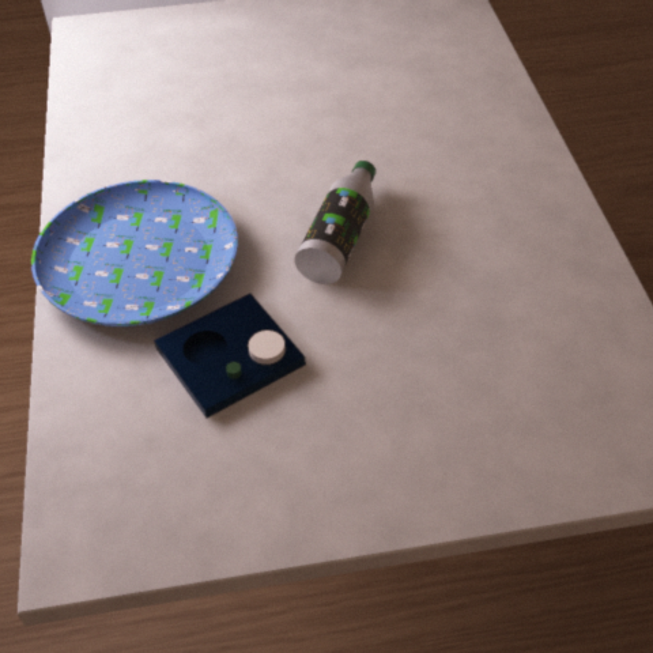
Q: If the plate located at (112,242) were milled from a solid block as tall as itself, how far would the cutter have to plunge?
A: Around 2.3cm
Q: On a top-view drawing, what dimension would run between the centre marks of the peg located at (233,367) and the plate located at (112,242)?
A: Around 22.9cm
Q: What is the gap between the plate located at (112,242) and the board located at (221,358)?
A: Around 1.5cm
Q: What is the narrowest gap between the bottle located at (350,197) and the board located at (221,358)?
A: Around 6.4cm
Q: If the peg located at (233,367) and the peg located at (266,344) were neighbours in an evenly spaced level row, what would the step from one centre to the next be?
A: Around 4.7cm
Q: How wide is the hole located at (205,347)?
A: Around 5.0cm
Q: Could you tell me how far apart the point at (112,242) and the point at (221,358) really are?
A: Around 25.1cm
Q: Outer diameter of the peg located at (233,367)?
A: Around 1.6cm
